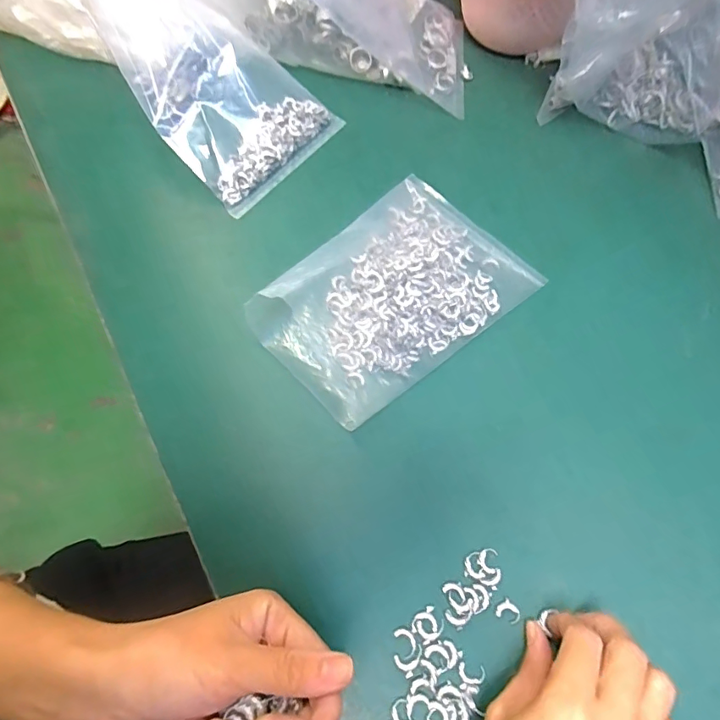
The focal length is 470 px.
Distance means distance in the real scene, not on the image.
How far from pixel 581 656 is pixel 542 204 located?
33.4 cm

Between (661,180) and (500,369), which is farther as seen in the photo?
(661,180)

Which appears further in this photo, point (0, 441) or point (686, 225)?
point (0, 441)

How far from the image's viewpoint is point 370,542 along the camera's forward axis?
0.948 ft

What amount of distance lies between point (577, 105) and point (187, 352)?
16.42 inches

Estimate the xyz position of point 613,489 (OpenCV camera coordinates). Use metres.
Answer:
(0.164, 0.084, 0.305)

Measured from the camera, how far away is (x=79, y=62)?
470 millimetres

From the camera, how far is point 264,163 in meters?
0.408

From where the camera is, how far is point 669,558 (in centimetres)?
28.8

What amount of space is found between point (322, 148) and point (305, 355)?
0.208 metres

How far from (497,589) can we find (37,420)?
116.9 centimetres

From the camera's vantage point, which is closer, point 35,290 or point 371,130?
point 371,130

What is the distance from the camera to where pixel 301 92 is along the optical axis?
17.22 inches

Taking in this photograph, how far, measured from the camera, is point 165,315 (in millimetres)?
363

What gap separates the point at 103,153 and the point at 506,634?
0.493 meters

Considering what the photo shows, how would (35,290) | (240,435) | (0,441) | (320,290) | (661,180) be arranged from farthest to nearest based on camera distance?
(35,290), (0,441), (661,180), (320,290), (240,435)

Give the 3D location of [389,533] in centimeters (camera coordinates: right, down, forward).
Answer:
(1.8, 10.7, 29.2)

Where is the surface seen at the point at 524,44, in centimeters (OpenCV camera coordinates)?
(16.2, -31.0, 46.3)

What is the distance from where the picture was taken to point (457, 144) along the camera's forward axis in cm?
42.4

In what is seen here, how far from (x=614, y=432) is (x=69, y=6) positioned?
59.9cm

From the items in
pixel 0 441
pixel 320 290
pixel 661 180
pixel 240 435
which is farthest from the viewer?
pixel 0 441

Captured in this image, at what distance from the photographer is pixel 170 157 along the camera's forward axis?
42.4cm

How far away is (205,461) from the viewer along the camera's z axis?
12.22 inches
